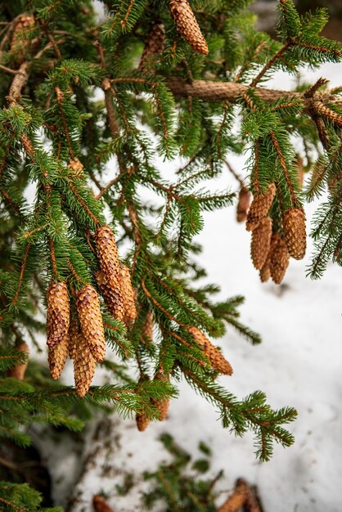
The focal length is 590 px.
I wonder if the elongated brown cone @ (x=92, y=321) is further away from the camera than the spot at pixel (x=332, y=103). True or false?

false

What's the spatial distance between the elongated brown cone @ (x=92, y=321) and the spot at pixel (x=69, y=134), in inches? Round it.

16 inches

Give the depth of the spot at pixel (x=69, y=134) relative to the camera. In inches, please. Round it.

44 inches

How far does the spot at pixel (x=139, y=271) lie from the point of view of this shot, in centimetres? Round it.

118 centimetres

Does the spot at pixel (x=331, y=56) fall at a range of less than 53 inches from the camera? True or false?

true

